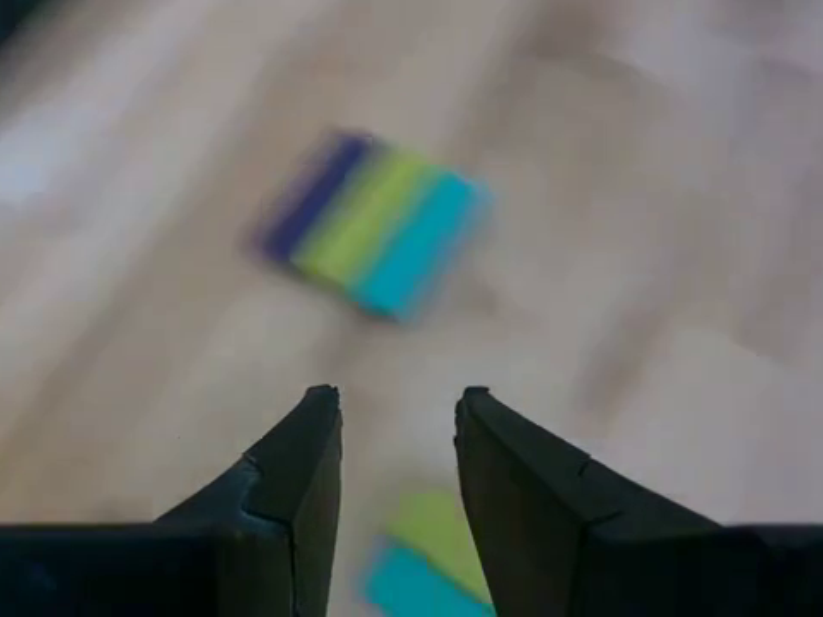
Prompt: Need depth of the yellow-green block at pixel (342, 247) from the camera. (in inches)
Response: Approximately 9.9 inches

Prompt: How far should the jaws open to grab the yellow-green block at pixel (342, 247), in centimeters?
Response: Approximately 2.8 centimeters

